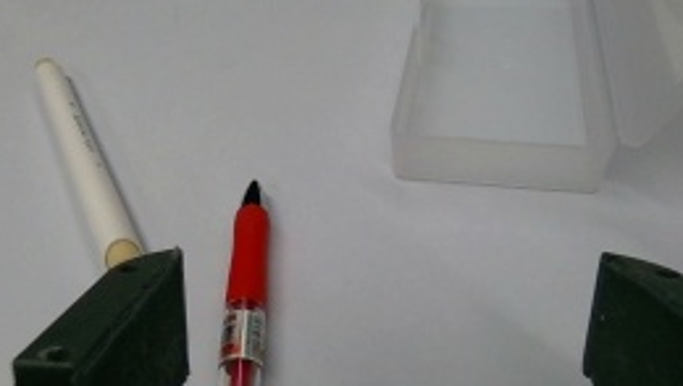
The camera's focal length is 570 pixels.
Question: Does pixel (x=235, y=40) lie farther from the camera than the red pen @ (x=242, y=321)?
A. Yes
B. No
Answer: A

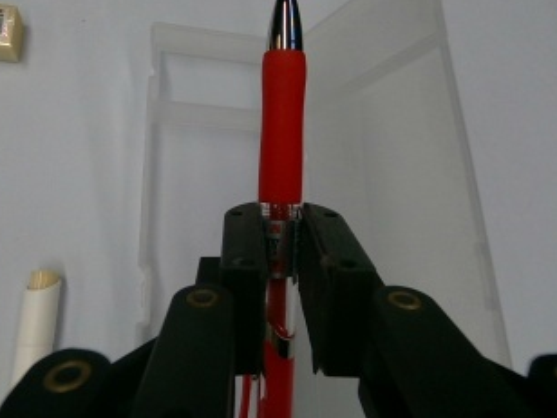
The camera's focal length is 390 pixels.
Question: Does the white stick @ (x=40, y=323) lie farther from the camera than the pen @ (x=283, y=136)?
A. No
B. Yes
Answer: B

